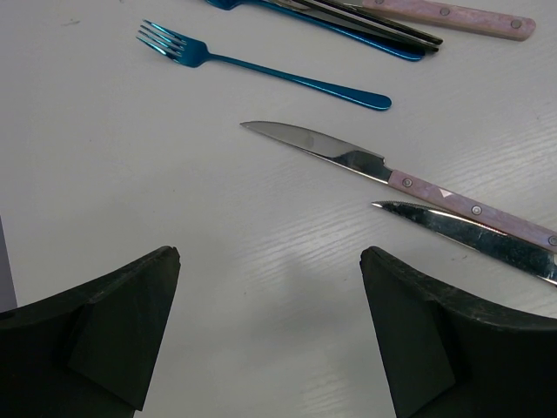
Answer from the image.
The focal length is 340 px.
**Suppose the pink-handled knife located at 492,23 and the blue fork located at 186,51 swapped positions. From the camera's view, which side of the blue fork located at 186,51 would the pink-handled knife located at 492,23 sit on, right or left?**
left

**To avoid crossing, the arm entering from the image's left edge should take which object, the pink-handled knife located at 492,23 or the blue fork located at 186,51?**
the blue fork

